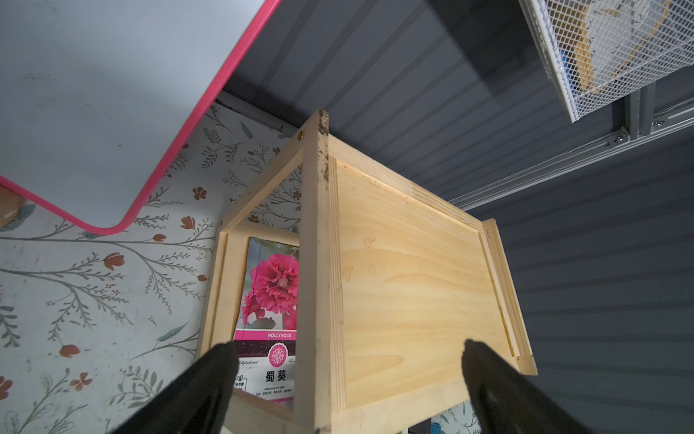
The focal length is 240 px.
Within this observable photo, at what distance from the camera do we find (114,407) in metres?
0.211

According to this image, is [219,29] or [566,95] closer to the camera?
[219,29]

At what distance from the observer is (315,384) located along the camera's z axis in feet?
0.337

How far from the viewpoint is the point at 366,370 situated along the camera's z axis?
13.3cm

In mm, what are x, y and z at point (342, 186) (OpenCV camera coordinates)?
(-3, -19, 165)

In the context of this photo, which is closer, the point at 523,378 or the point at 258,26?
the point at 523,378

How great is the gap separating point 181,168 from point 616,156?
2.929ft

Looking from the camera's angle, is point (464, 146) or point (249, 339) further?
point (464, 146)

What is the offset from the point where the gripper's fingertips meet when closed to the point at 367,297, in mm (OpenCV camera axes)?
(13, -4, 56)

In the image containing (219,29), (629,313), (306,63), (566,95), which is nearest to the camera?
(219,29)

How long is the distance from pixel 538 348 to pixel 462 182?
447mm

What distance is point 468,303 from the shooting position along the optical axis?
24.3cm

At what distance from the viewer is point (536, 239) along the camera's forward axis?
0.661 metres

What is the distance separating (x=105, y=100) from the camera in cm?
16.0

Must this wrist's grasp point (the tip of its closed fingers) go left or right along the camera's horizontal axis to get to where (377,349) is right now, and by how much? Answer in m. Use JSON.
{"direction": "right", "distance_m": 0.018}

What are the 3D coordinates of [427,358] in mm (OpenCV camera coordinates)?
(58, 95, 174)

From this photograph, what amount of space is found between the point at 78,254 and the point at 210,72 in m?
0.212

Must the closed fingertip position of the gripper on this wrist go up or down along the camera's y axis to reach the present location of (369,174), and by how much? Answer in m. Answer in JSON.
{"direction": "up", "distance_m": 0.081}

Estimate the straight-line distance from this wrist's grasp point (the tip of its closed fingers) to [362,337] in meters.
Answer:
0.047

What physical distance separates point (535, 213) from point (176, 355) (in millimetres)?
829

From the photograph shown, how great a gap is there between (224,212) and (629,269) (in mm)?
808

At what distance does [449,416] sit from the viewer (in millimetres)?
492

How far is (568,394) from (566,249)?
312 mm

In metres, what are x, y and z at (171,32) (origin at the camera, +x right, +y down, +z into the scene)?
(-0.106, -0.105, 0.147)

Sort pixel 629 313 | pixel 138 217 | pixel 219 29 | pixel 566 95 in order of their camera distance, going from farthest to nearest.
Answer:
pixel 629 313, pixel 566 95, pixel 138 217, pixel 219 29

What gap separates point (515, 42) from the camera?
0.360 m

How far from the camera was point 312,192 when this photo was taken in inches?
5.68
